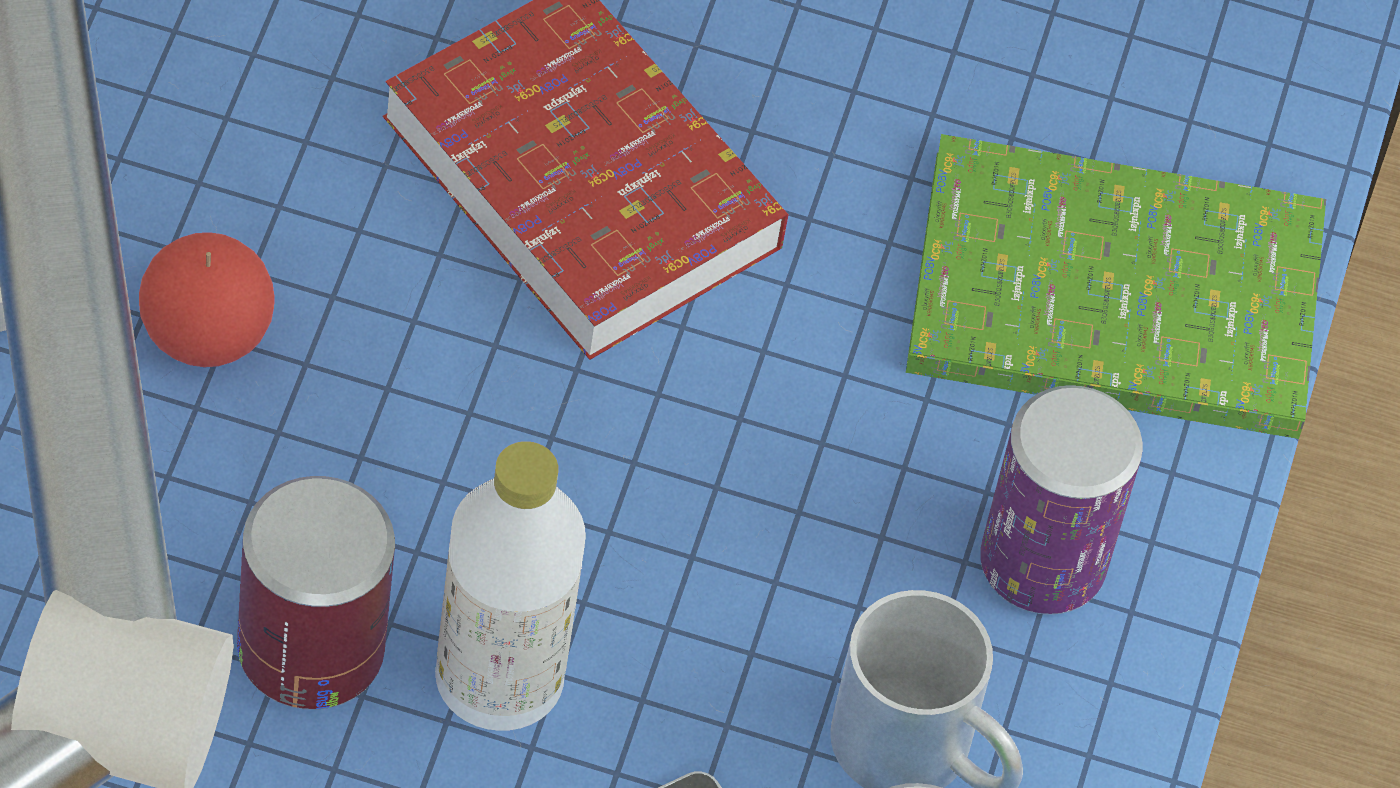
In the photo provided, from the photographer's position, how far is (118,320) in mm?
2649

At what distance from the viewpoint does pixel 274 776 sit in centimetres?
286.8

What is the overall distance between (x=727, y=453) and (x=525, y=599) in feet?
0.789

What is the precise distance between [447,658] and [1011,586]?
296 millimetres

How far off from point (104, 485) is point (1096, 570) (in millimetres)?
574

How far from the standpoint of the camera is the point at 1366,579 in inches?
148.06

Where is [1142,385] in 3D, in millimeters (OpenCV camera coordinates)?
(231, -4, 3022)

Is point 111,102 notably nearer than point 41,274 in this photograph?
No

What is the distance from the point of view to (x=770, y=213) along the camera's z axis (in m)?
3.040

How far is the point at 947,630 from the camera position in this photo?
2.880 m

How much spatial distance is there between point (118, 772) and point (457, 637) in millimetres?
292

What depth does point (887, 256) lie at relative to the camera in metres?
3.072

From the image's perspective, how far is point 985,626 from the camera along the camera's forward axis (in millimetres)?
2954

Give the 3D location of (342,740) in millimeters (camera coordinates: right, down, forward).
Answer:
(-178, 173, 2883)

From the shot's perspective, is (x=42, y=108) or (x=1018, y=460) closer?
(x=42, y=108)

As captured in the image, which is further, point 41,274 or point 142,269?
point 142,269

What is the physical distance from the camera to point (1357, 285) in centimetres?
388.6
